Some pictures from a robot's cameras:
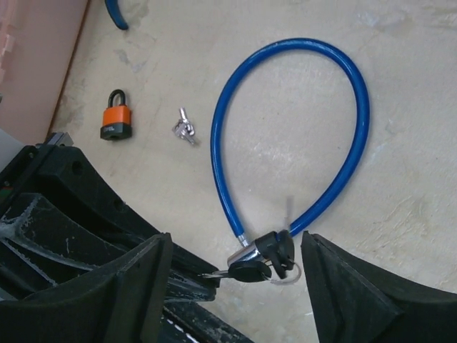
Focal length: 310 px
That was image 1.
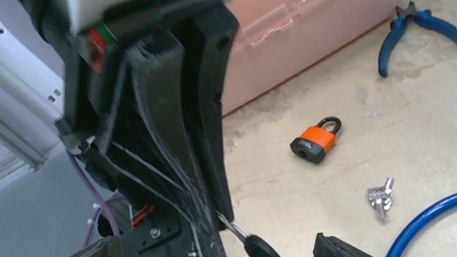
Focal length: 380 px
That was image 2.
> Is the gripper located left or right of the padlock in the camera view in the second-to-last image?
right
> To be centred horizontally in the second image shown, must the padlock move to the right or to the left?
left
